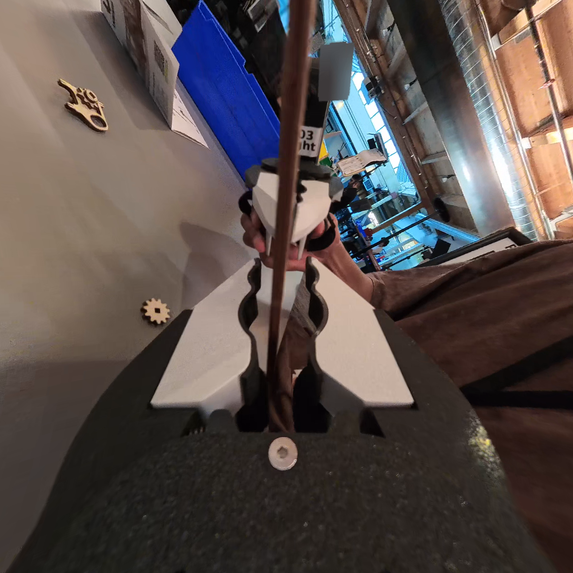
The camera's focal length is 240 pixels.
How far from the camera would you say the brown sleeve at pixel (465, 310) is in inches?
Roughly 12.9 in.
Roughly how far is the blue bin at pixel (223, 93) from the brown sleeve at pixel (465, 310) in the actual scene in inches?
Looks like 20.6 in.
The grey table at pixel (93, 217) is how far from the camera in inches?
It's 6.6 in away.
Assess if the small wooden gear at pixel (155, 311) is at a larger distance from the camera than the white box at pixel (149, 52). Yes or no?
no
